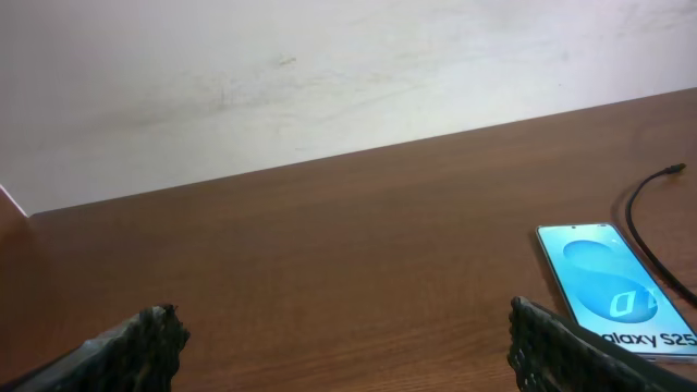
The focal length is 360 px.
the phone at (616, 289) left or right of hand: right
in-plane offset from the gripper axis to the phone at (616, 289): right by 21.4 cm; down by 11.8 cm
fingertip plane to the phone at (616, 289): 14.8 cm
